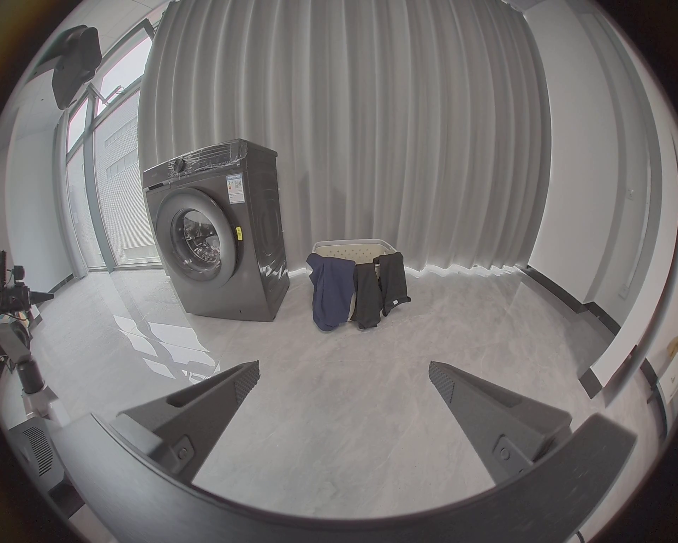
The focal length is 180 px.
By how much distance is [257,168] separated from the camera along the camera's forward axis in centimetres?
68.7

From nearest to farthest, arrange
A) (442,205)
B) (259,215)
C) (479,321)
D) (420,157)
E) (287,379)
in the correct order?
(287,379) → (259,215) → (479,321) → (420,157) → (442,205)

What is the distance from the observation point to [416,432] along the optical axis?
43.9cm

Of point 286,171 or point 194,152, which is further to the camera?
point 286,171

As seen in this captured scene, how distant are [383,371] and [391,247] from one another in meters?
0.565

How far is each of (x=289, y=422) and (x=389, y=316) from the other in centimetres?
68.6

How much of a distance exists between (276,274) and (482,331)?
1152mm

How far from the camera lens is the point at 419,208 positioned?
119.6 centimetres

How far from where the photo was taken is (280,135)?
95.4 cm

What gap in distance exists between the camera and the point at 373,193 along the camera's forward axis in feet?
3.721

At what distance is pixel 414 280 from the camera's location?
128.8 centimetres

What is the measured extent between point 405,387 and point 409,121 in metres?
1.403

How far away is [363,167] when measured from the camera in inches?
42.26

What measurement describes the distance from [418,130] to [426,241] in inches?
29.78

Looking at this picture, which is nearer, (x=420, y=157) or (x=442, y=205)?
(x=420, y=157)

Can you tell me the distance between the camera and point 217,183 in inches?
23.21

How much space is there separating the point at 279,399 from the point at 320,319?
0.355 m

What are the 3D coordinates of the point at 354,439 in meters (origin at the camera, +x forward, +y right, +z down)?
(0.439, 0.045, 0.513)

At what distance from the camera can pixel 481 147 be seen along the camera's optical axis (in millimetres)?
966

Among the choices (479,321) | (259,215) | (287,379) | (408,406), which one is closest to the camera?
(408,406)

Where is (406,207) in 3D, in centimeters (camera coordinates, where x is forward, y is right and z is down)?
(117.0, 45.8, -43.3)

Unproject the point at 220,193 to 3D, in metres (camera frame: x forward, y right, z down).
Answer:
(0.609, -0.462, -0.302)

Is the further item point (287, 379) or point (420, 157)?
point (420, 157)
